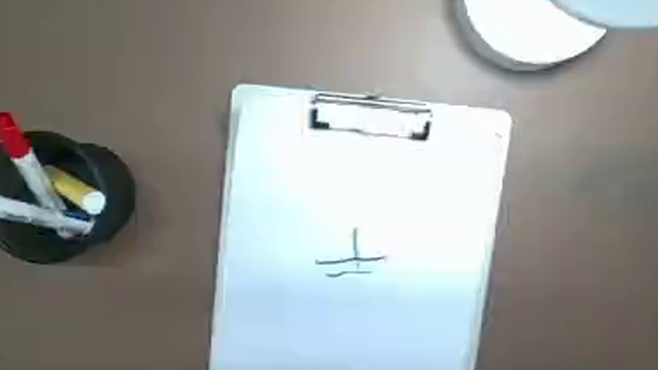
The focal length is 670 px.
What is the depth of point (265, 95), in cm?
53.0
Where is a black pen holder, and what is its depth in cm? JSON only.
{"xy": [101, 216], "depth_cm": 44.9}
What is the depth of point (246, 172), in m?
0.54
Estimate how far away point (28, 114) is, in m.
0.54
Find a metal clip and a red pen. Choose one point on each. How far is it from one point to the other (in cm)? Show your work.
Metal clip: pixel (373, 116), depth ≈ 52.6 cm
Red pen: pixel (16, 154), depth ≈ 43.9 cm
Gap across the image ≈ 24.9 cm
Depth gap = 52.6 − 43.9 = 8.7 cm
Distance = √(gap across the image² + depth gap²) = √(24.9² + 8.7²) = 26.4 cm
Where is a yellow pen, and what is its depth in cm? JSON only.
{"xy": [75, 191], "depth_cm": 46.3}
